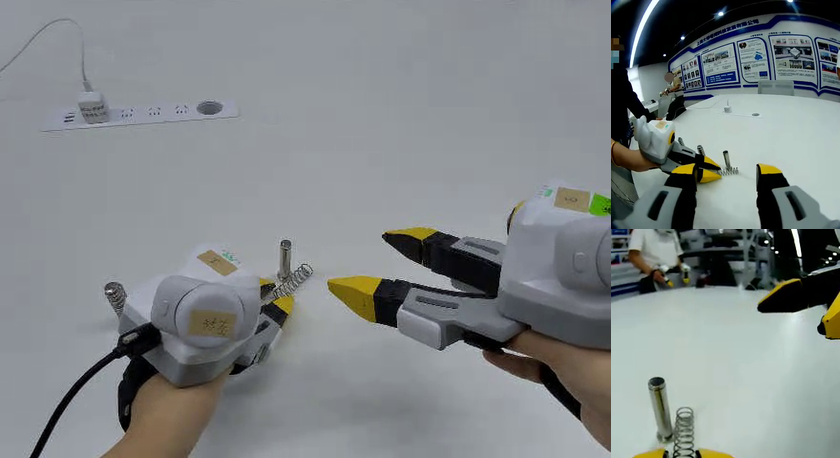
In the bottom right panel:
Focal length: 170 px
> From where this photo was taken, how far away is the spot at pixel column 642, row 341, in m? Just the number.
0.302
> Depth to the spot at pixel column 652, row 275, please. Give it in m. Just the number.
1.218
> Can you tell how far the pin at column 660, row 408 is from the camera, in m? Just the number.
0.106
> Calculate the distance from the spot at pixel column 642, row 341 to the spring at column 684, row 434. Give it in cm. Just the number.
23.2
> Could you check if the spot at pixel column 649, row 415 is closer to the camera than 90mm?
nope
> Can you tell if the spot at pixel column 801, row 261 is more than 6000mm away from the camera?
nope
